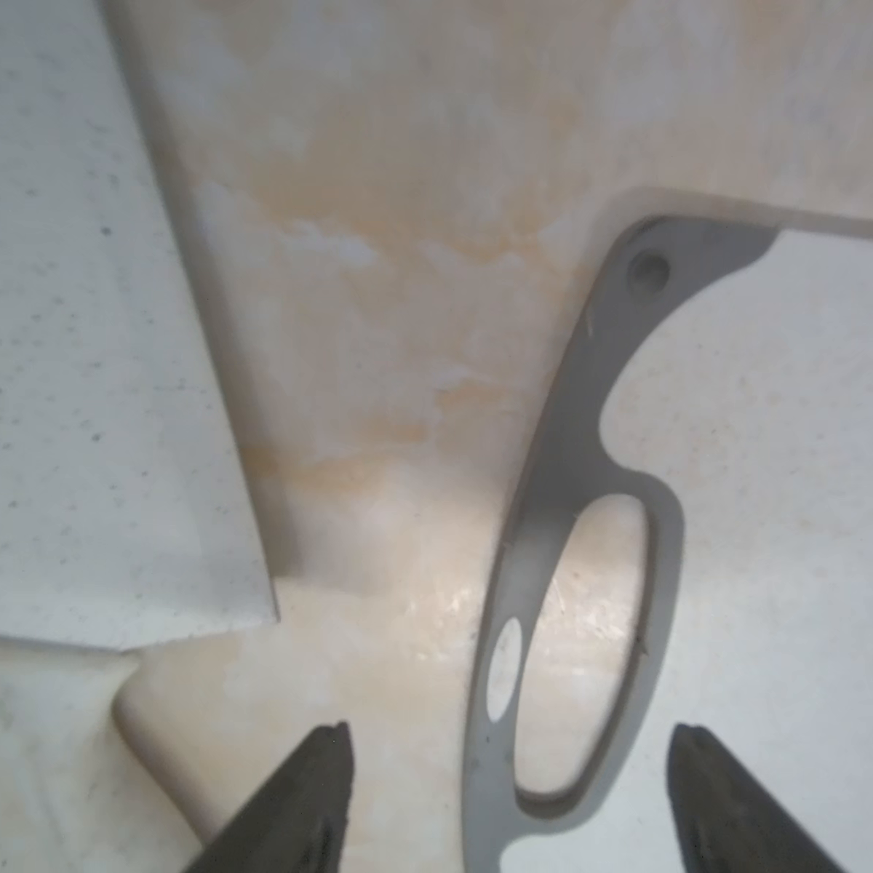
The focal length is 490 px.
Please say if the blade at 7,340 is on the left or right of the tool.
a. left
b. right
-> a
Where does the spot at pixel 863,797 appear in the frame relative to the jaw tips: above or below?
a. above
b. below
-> b
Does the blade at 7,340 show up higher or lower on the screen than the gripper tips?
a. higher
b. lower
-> a
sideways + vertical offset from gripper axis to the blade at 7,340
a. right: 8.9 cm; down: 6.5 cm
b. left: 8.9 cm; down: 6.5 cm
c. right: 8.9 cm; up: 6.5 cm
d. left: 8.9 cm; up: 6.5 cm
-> d
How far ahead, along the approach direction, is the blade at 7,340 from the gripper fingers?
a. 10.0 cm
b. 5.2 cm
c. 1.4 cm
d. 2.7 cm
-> d
